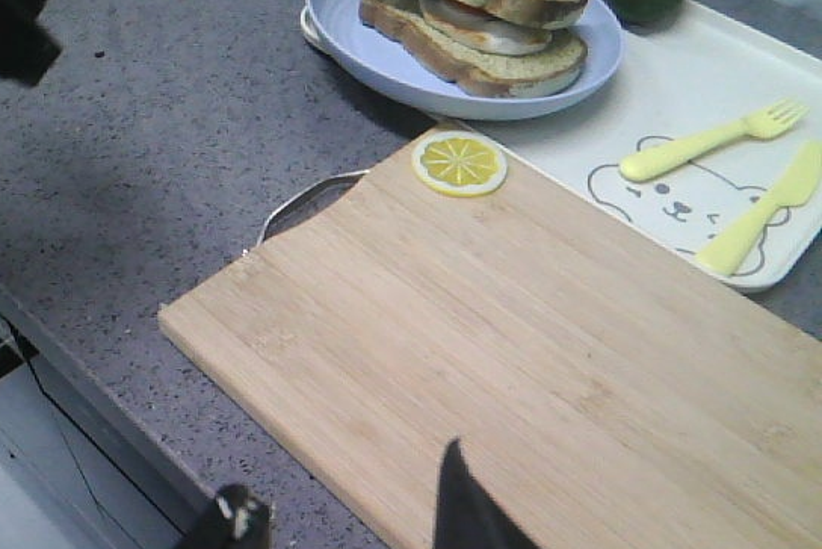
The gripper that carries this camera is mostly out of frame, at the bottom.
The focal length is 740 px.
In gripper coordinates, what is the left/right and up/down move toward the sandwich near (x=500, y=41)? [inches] Right by 4.1 in / up by 3.0 in
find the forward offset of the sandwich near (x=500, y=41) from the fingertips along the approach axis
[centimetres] Approximately 43.0 cm
